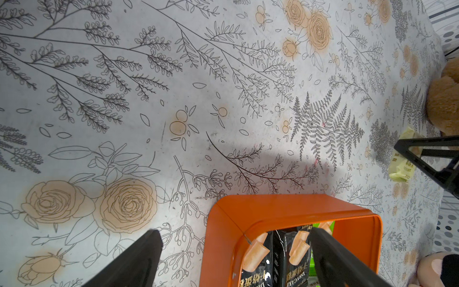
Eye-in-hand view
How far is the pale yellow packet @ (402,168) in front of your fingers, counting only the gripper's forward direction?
13.4 cm.
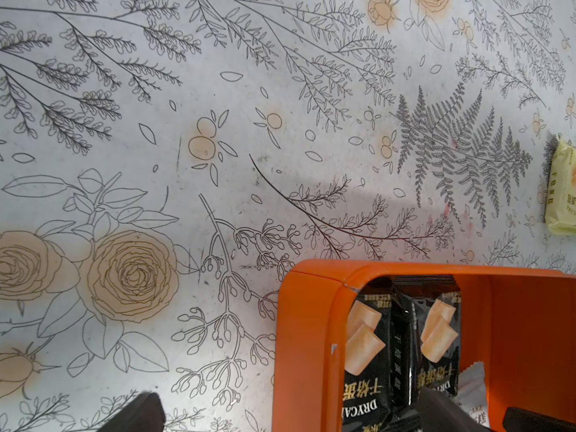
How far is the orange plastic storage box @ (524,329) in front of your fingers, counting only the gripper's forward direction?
9.1 cm.
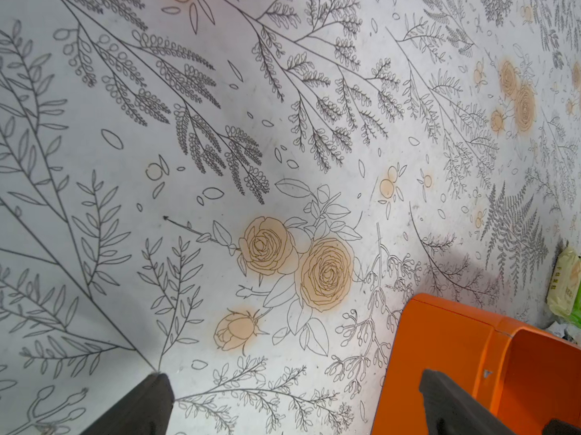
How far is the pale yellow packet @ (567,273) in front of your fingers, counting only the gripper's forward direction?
19.8 cm.
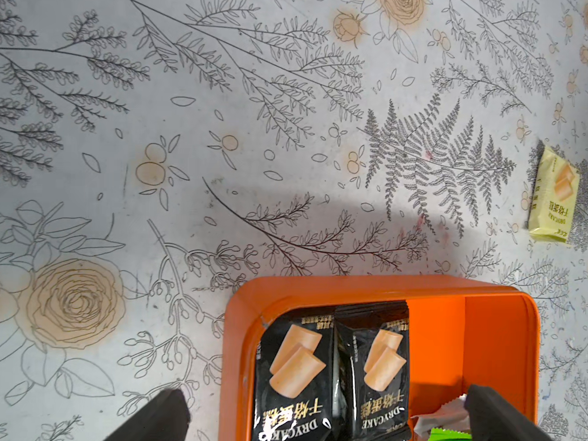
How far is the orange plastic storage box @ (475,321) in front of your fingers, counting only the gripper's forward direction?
11.6 cm.
